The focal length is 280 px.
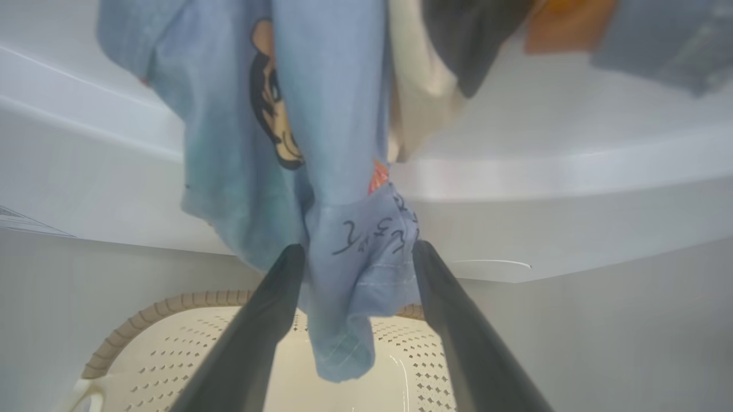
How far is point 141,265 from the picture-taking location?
0.30 metres

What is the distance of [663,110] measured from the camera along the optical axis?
0.378 ft

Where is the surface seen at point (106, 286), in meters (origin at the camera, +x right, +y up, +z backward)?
(-0.284, -0.072, -0.291)

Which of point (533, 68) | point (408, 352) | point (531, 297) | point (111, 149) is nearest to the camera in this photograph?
point (533, 68)

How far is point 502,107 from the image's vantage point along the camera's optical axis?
0.12 m

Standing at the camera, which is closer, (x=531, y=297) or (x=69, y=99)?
(x=69, y=99)

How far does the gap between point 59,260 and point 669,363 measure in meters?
0.87

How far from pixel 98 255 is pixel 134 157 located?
0.26 meters

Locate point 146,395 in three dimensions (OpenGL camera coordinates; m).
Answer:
(-0.180, -0.143, -0.217)

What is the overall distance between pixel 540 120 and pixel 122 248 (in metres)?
0.41

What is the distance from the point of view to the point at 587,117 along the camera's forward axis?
0.12 metres

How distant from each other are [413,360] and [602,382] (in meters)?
0.32

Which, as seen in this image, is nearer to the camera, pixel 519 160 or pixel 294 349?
pixel 519 160

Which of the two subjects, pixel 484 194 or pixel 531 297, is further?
pixel 531 297

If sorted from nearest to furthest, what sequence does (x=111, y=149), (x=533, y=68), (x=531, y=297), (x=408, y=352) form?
1. (x=533, y=68)
2. (x=111, y=149)
3. (x=408, y=352)
4. (x=531, y=297)

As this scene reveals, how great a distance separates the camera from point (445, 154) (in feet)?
0.50

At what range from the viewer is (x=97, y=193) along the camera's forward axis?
175mm

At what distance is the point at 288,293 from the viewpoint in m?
0.08

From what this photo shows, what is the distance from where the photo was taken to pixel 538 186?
0.531 ft

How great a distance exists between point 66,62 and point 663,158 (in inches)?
10.89

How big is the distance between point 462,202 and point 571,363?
1.277 ft

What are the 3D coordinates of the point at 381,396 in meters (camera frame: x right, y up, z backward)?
(0.015, -0.203, -0.319)

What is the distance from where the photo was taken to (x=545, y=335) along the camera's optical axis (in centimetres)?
40.0
